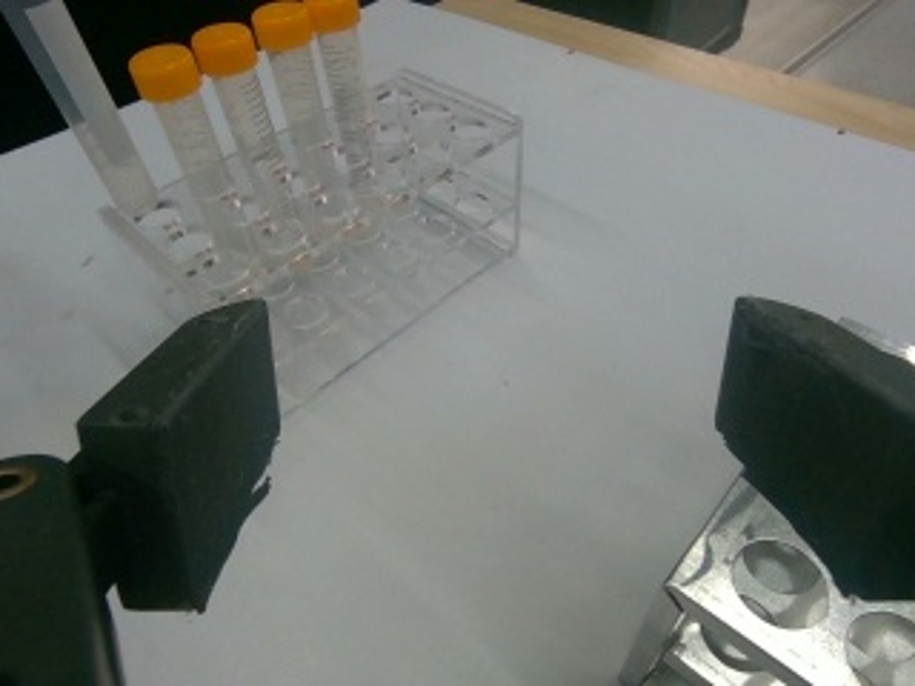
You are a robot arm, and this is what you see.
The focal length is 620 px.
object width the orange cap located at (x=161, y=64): 2 centimetres
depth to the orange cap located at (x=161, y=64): 20 centimetres
